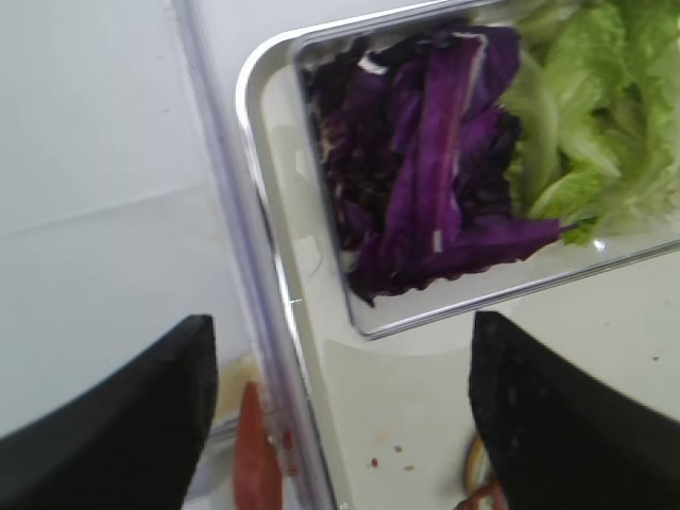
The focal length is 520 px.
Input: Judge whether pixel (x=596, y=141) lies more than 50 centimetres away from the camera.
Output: no
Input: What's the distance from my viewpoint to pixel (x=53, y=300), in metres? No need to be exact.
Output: Its depth is about 0.26 metres.
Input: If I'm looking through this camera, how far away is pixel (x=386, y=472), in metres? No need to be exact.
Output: Somewhere near 0.30 metres.
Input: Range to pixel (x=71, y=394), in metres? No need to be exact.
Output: Its depth is about 0.27 metres.
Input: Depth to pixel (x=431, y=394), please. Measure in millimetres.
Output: Roughly 295 millimetres from the viewpoint.
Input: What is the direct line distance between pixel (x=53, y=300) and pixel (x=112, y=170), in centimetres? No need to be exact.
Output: Looks like 7 centimetres.
